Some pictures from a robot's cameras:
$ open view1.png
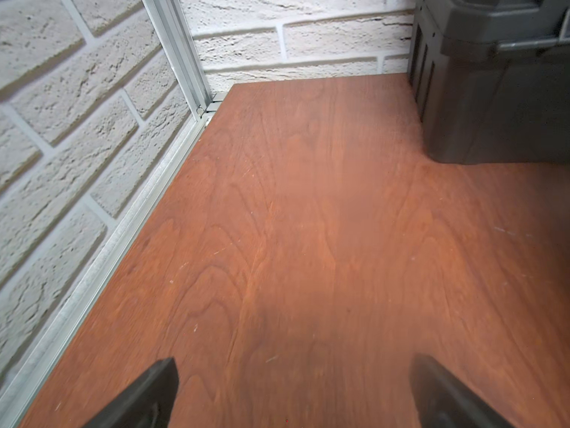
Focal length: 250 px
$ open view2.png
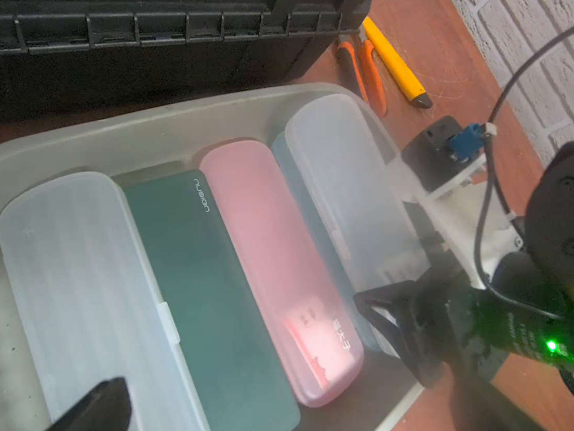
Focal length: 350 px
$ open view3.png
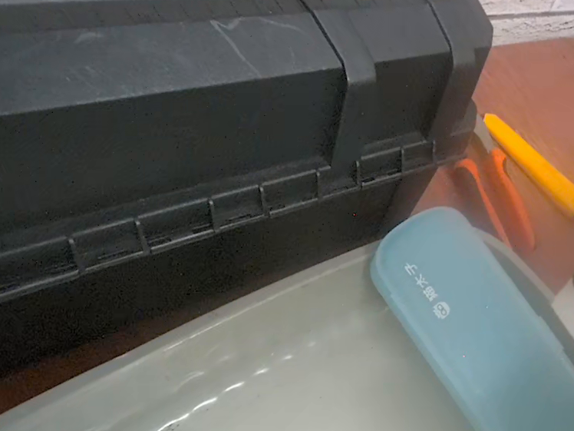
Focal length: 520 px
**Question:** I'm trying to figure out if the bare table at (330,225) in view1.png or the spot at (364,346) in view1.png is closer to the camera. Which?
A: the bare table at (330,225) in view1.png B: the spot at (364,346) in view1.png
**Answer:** B

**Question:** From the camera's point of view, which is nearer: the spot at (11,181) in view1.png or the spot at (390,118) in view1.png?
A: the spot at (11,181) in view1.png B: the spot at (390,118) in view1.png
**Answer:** A

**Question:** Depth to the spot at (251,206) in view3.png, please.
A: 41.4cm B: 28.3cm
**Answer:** B

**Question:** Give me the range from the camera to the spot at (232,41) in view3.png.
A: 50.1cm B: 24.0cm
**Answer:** B

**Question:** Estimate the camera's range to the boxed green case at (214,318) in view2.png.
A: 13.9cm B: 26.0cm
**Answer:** B

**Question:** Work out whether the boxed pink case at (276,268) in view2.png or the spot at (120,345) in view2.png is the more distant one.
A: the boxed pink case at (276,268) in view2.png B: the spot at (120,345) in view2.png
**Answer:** A

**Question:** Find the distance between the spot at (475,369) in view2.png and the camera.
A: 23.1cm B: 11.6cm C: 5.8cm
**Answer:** A

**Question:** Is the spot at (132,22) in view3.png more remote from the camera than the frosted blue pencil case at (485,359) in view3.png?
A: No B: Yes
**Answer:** A

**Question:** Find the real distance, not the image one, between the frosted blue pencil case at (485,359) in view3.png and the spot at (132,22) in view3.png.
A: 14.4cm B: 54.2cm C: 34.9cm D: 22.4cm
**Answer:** D

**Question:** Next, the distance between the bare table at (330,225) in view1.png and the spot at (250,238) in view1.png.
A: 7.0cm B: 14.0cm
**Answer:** A

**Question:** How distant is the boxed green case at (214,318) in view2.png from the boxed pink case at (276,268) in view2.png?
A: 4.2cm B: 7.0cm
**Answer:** B

